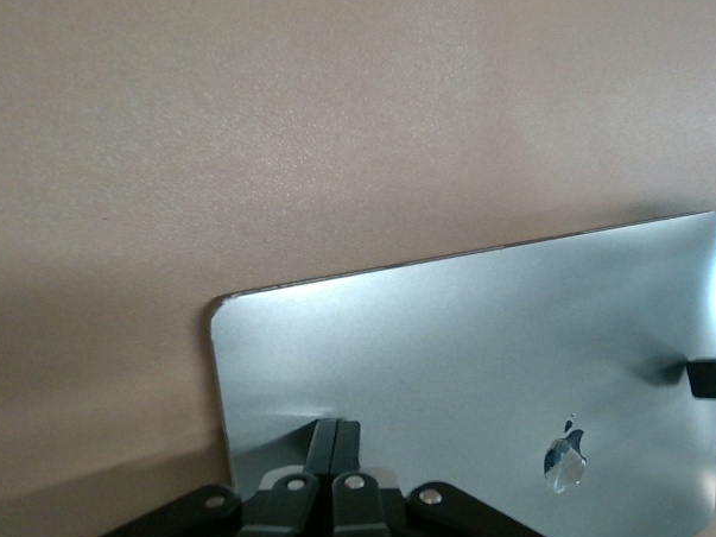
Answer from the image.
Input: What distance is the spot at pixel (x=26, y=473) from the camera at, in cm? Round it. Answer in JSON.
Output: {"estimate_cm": 13}
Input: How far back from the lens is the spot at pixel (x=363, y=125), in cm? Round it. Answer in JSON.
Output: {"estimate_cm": 17}
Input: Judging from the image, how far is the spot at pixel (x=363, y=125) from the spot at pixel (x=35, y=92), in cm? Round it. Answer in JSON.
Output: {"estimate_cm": 10}
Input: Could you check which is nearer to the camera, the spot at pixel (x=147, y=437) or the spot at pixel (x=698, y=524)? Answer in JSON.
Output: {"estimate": "spot at pixel (x=147, y=437)"}
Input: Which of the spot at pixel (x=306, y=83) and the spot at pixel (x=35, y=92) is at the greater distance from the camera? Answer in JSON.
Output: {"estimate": "spot at pixel (x=306, y=83)"}
